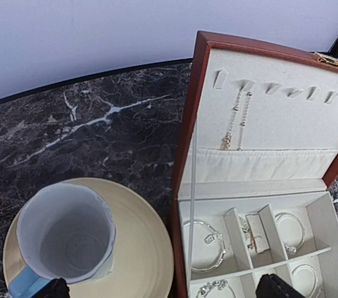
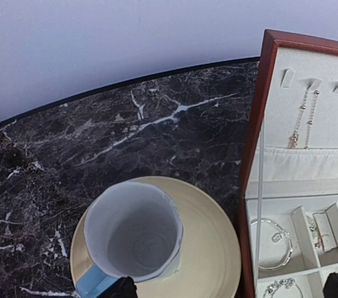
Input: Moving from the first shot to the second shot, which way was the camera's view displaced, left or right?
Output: left
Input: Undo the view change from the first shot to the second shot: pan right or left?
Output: right
